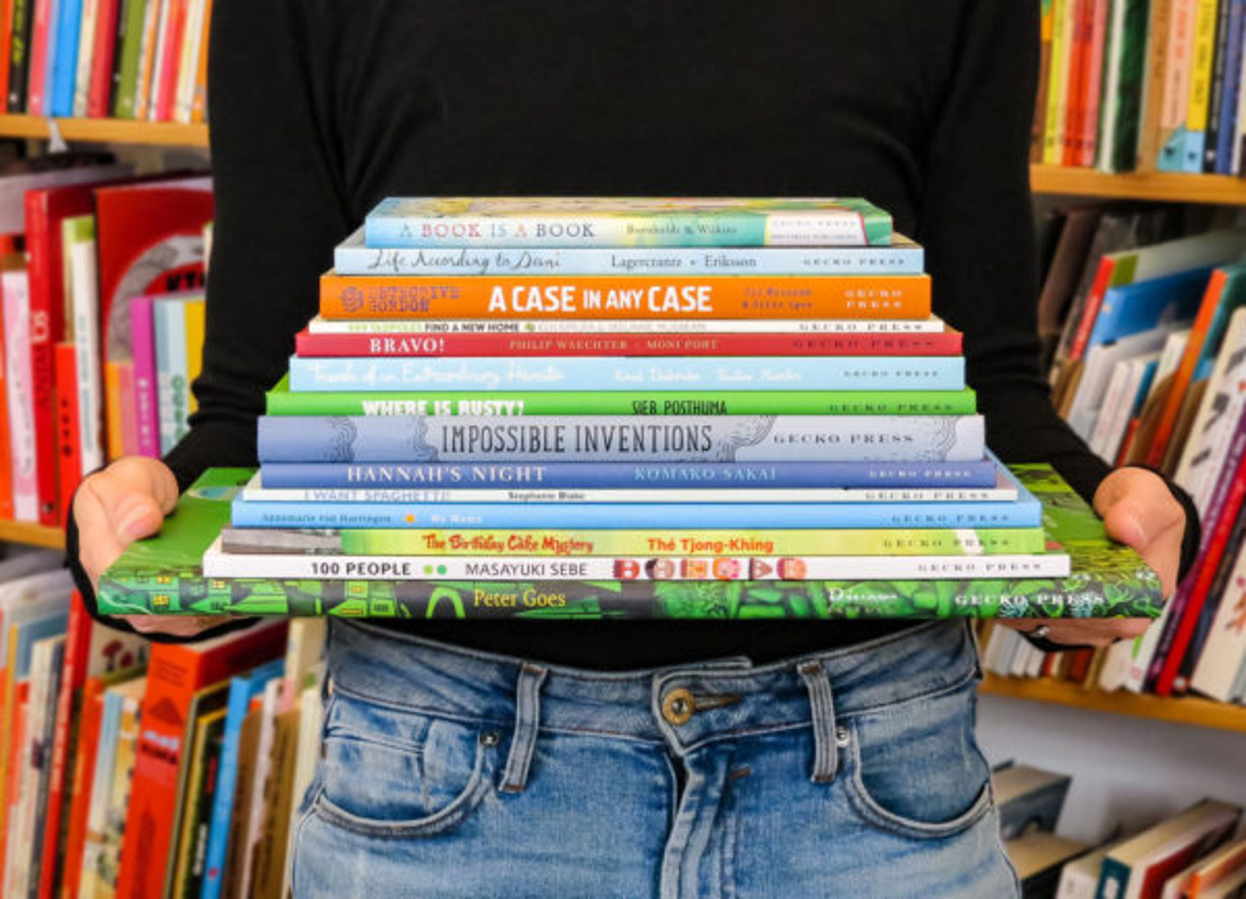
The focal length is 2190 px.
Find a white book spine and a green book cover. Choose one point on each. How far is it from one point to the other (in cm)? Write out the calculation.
White book spine: at (628, 565), depth ~ 77.4 cm
Green book cover: at (1012, 598), depth ~ 76.9 cm
Gap in the image plane ~ 13.6 cm
Depth gap = 77.4 - 76.9 = 0.5 cm
Straight-line distance = sqrt(gap in the image plane**2 + depth gap**2) = sqrt(13.6**2 + 0.5**2) = 13.6 cm
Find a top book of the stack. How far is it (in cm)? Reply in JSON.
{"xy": [626, 223], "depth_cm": 79.4}
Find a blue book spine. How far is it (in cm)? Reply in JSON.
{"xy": [638, 513], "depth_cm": 77.7}
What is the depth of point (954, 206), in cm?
99.4
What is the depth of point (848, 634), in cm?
93.2
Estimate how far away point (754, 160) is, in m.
0.96
